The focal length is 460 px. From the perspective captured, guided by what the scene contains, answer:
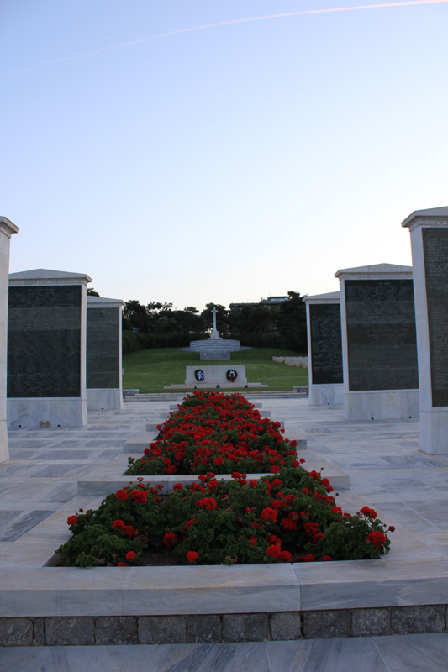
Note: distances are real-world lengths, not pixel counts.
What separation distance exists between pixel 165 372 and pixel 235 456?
106 feet

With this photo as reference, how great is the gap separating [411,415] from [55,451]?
30.4 ft

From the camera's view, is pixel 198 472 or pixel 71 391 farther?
pixel 71 391

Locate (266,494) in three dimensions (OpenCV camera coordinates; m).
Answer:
(0.36, 1.33, 3.89)

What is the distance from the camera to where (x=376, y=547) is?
3127 millimetres

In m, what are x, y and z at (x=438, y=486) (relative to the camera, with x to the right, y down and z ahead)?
(2.75, 1.94, 5.94)

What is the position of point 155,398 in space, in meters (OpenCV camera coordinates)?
(-3.26, 3.00, 22.14)

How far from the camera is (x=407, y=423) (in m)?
11.8

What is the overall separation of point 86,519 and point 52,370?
391 inches

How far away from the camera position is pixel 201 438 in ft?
20.5

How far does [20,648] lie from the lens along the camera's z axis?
2.70m

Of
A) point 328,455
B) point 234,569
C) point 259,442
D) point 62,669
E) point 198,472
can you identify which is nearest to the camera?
point 62,669

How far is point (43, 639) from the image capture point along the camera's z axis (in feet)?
8.99

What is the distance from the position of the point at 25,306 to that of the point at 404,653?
12.7 meters

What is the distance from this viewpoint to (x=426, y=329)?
7953 mm

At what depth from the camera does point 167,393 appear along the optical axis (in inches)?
909

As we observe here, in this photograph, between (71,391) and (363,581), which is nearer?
(363,581)

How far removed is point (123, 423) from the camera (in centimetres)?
1291

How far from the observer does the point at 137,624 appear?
275 centimetres

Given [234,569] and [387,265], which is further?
[387,265]

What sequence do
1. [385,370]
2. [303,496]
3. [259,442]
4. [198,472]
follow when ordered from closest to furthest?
[303,496]
[198,472]
[259,442]
[385,370]

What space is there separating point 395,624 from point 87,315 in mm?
16144

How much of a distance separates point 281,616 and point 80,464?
5.63 metres
